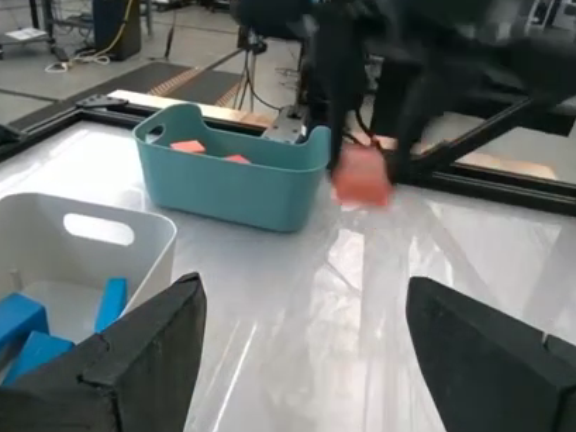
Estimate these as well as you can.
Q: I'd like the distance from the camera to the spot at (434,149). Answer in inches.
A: ~24.5 inches
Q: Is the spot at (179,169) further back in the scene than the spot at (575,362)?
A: yes
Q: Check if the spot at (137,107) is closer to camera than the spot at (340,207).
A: no
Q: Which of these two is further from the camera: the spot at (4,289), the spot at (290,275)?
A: the spot at (290,275)
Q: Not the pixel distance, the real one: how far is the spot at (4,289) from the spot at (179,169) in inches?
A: ~7.7 inches
